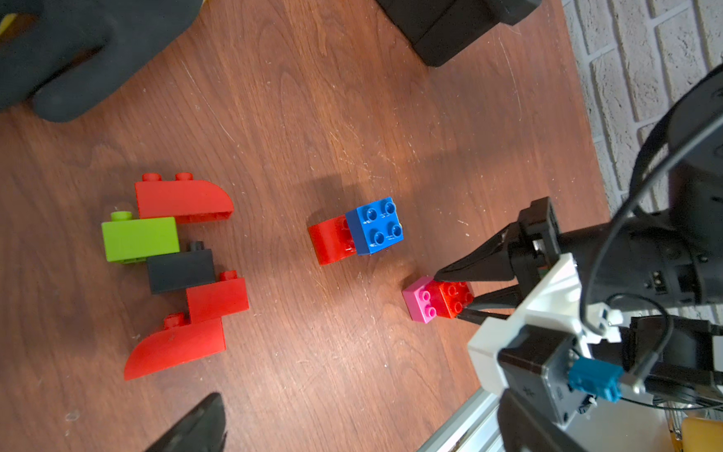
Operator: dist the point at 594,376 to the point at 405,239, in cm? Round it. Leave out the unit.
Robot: 18
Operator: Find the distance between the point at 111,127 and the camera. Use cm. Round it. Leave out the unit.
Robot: 18
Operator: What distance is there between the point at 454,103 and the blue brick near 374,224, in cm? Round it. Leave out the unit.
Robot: 24
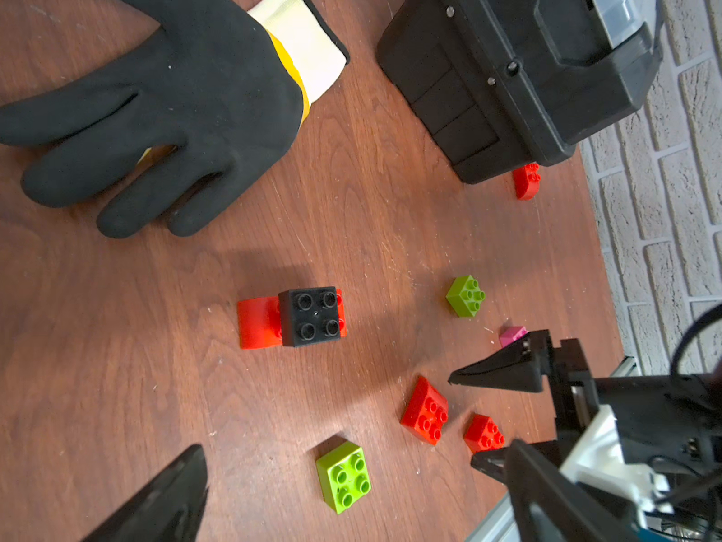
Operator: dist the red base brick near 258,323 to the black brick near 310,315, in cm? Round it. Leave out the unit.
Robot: 4
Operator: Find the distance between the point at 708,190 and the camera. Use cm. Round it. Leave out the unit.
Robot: 55
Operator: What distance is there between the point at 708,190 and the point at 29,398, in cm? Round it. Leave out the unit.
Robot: 90
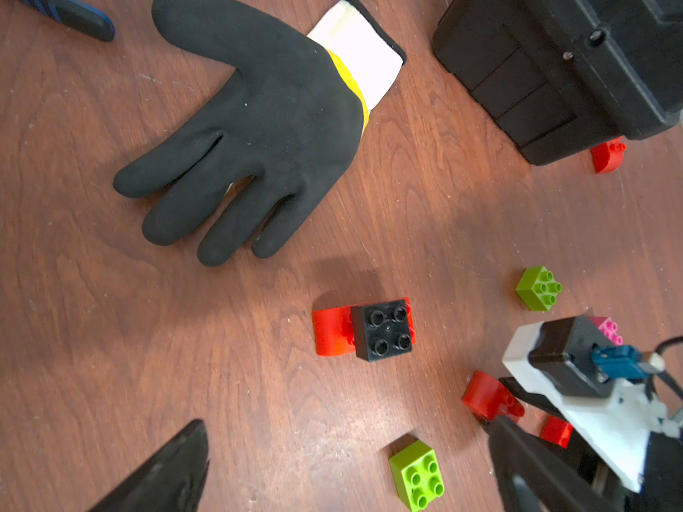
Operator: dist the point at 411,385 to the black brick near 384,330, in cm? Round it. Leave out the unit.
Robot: 10
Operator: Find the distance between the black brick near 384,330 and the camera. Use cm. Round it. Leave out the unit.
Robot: 18
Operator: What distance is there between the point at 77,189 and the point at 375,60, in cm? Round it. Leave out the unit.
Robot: 24
